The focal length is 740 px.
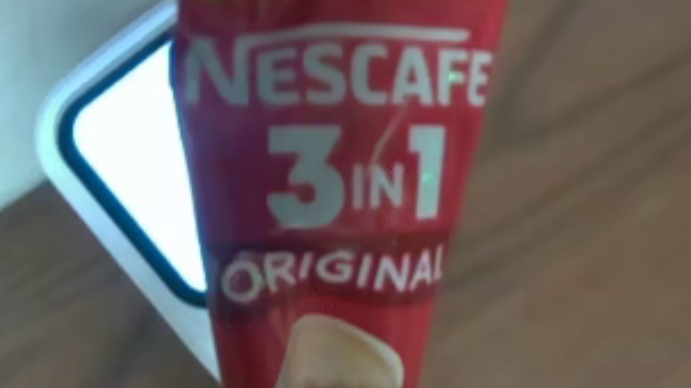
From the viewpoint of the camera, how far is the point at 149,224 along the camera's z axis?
0.24 metres

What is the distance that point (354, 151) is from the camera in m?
0.06

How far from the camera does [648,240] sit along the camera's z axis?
11.88 inches

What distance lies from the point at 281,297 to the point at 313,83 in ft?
0.06

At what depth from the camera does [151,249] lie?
0.24m

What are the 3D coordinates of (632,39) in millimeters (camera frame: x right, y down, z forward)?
(125, -67, 339)

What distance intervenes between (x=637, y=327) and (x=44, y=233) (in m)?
0.25

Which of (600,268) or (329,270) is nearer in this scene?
(329,270)

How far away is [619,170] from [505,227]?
0.174 ft

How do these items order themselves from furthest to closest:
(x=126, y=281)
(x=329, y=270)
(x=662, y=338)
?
(x=126, y=281)
(x=662, y=338)
(x=329, y=270)

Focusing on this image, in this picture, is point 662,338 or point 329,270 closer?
point 329,270

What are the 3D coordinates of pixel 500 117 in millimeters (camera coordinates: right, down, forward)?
(67, -32, 330)

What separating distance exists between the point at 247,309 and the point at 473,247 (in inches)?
9.87

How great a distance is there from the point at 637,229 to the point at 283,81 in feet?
0.89

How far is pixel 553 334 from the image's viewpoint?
0.951 feet

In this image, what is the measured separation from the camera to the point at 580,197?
0.31m

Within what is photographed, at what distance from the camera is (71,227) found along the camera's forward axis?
328 millimetres

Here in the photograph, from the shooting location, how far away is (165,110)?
0.815 ft

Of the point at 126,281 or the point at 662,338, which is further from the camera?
the point at 126,281

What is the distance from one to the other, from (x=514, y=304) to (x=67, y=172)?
175mm

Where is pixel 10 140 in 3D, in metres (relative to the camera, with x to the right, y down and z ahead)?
(-0.141, -0.022, 0.308)

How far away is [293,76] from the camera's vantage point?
0.06 m

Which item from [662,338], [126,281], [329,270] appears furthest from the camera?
[126,281]
